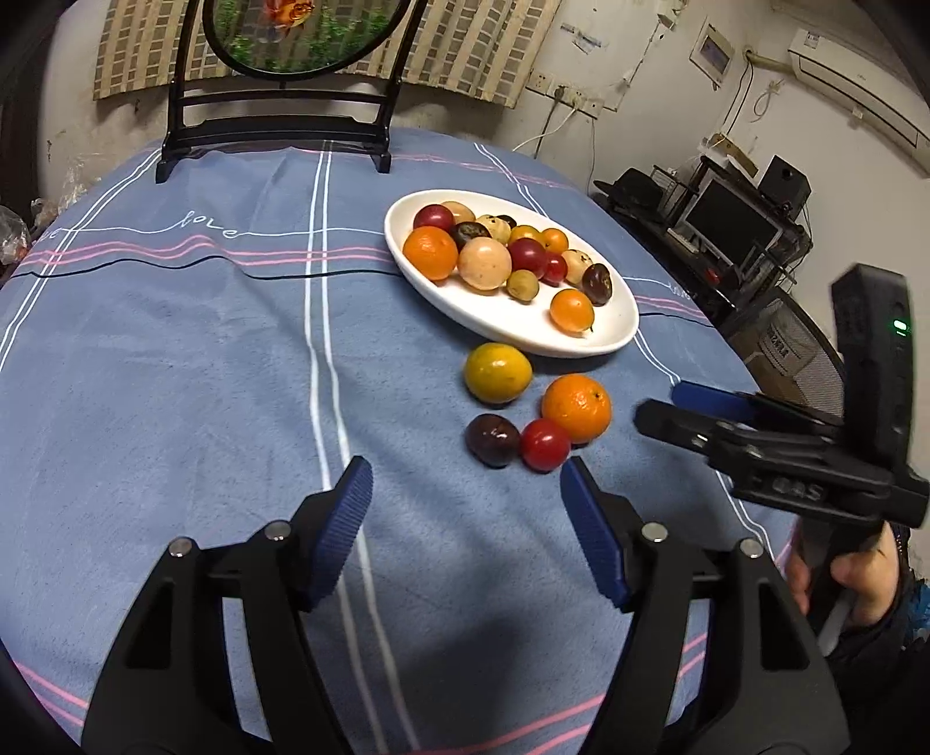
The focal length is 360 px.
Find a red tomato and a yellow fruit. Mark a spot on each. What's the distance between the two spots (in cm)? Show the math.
Red tomato: pixel (544, 441), depth ≈ 19.1 cm
Yellow fruit: pixel (499, 373), depth ≈ 21.0 cm
Gap in the image plane ≈ 4.4 cm
Depth gap = 21.0 - 19.1 = 1.9 cm
Straight-line distance = √(gap in the image plane² + depth gap²) = √(4.4² + 1.9²) = 4.8 cm
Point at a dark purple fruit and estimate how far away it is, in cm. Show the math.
Position in the image: (492, 436)
Edge pixels: (473, 419), (513, 459)
Apparent size = √((513 - 473)² + (459 - 419)²) = 57 px
Actual size ≈ 3.1 cm
Depth = focal length · actual size / apparent size = 360 · 3.1 / 57 = 19.6 cm
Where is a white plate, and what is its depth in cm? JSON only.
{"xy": [472, 315], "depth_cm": 22.8}
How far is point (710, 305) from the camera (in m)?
0.938
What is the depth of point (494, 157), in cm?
61.4
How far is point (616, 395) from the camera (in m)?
0.270
